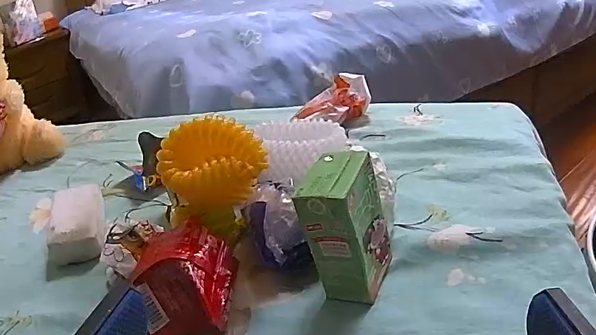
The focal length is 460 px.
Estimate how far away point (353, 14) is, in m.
0.832
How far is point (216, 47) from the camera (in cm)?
71.9
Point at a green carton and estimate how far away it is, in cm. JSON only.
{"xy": [346, 226], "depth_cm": 25.0}
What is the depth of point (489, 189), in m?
0.366
